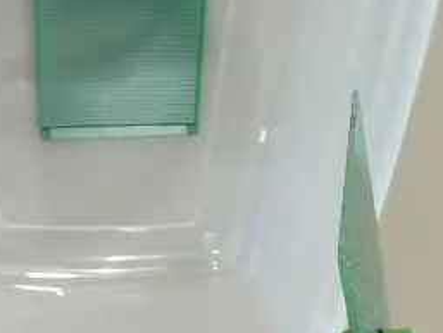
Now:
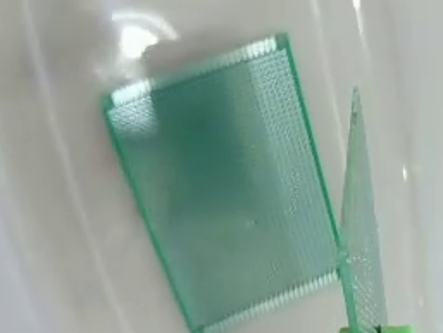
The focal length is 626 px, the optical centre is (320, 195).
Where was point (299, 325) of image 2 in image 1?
[137, 163]
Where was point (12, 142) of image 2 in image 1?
out of view
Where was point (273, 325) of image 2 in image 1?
[114, 153]
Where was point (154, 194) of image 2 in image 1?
out of view
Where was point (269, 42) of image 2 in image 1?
out of view
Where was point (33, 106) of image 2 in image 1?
out of view
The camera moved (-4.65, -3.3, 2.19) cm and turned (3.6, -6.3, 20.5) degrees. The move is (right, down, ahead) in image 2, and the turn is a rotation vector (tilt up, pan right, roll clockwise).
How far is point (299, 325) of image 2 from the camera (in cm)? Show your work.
Match in image 1: (137, 163)
Lens distortion: too large to triangulate
Depth ≈ 30.5 cm
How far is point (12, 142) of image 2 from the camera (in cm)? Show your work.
Match in image 1: out of view, so can't triangulate
Depth ≈ 22.8 cm
